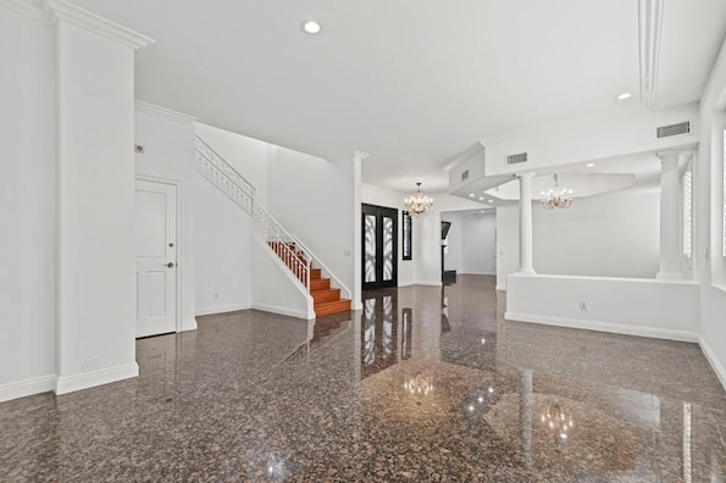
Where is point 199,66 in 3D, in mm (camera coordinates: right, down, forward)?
(-1725, -1843, 3661)

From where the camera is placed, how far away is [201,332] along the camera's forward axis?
5.02 meters

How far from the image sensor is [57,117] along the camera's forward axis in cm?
293

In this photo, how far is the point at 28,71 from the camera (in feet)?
9.63

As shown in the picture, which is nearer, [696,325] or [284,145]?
[696,325]

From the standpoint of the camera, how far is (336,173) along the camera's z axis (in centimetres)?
730

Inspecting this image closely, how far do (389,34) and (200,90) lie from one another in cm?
246

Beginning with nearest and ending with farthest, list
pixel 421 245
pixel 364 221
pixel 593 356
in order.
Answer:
pixel 593 356, pixel 364 221, pixel 421 245

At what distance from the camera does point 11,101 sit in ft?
9.33

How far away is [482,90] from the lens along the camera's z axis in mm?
4182

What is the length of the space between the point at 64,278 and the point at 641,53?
5.55 metres

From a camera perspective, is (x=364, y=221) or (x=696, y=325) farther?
(x=364, y=221)

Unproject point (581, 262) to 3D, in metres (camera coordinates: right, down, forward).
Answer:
(6.19, 0.61, 9.77)

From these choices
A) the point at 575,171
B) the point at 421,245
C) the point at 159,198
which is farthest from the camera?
the point at 421,245

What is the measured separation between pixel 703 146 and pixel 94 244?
249 inches

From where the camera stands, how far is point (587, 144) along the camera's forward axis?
5062 mm

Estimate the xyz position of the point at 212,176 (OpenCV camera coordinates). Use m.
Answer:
(-3.00, -1.30, 6.88)

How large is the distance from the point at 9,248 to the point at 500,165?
6.24 m

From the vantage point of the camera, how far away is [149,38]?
3219 mm

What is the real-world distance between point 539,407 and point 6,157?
467 centimetres

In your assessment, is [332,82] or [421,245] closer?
[332,82]

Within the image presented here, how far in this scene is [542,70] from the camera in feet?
12.1

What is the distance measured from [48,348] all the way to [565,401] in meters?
4.34
